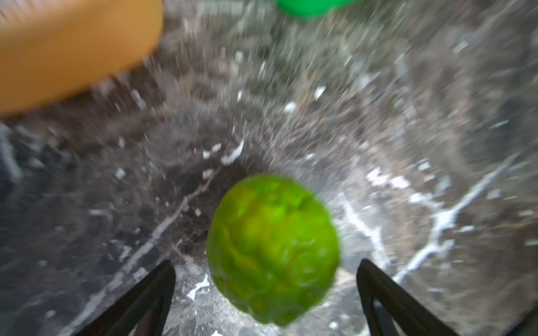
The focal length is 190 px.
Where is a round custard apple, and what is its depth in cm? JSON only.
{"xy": [273, 252], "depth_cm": 7.7}
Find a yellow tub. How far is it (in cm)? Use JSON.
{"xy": [68, 42], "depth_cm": 8.7}
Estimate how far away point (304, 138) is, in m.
0.151
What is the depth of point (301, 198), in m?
0.093
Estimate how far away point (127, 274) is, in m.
0.130
